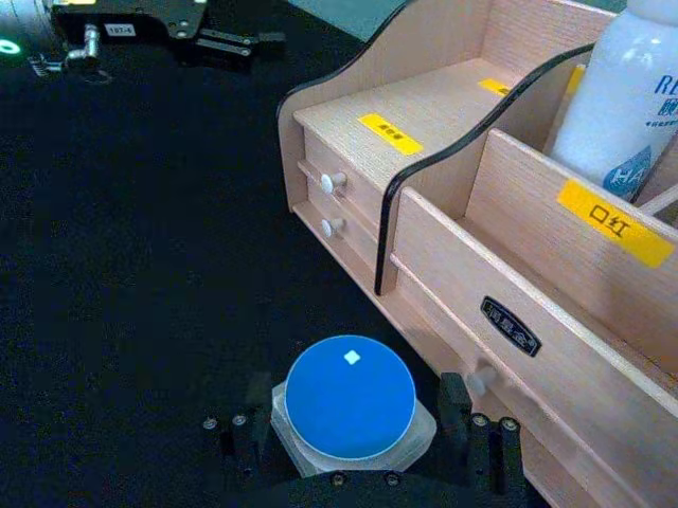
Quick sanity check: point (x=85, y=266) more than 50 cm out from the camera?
no
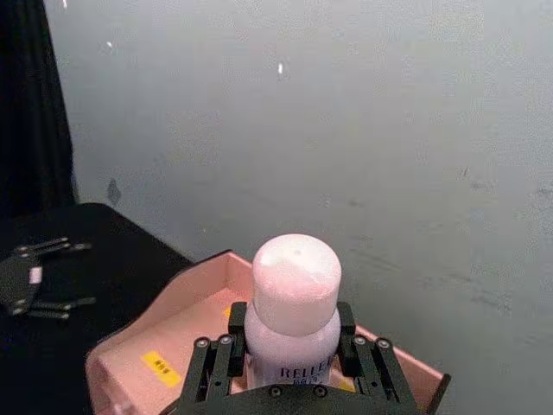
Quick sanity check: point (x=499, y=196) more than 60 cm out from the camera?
no
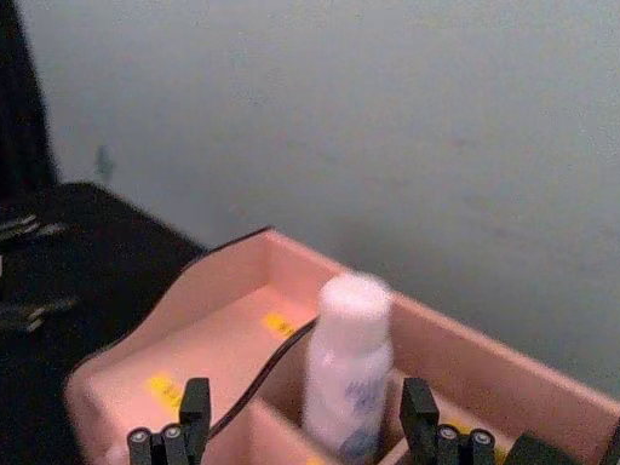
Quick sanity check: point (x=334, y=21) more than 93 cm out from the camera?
no
